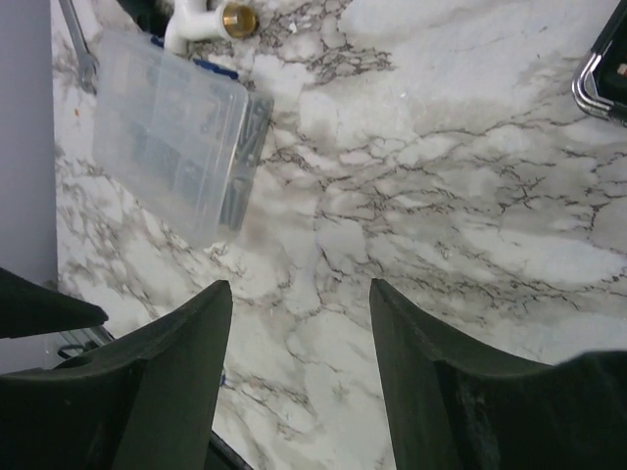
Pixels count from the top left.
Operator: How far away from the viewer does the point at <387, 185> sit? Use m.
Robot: 0.249
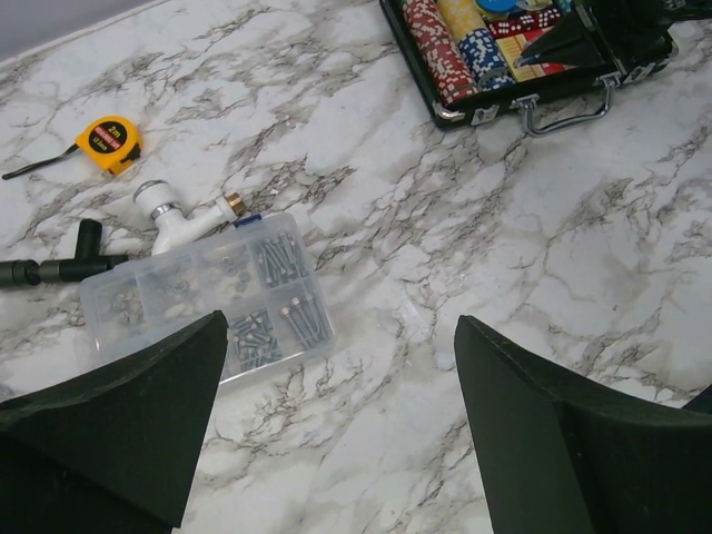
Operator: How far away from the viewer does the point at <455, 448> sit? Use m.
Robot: 0.392
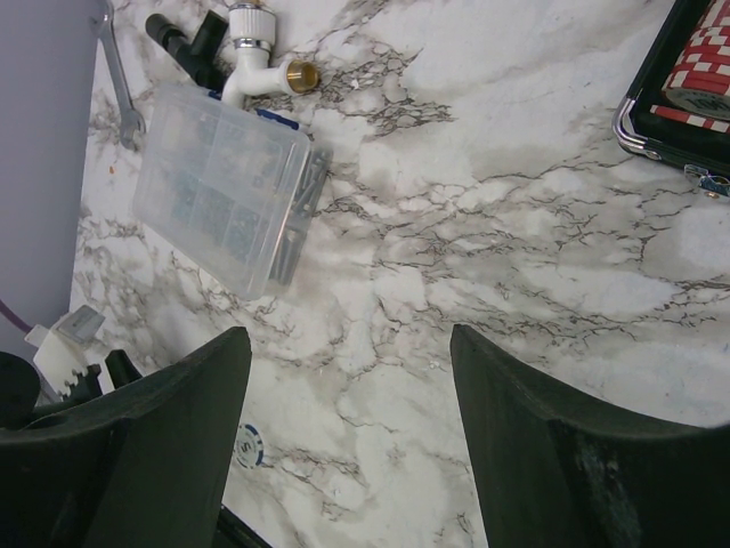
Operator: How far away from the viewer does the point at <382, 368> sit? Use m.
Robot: 0.324
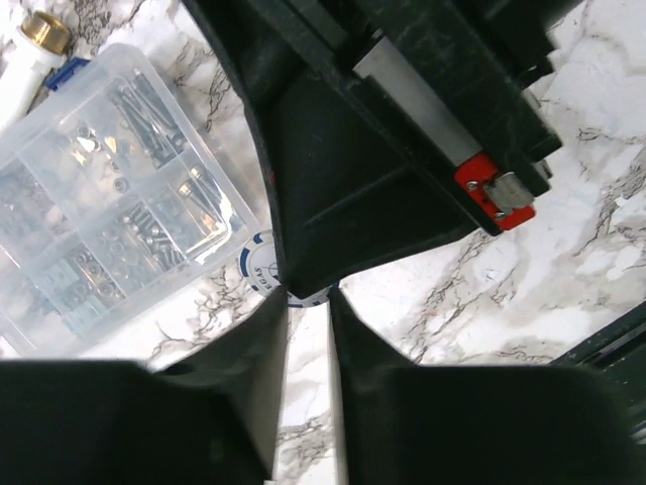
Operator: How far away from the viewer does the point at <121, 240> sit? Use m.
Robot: 0.248
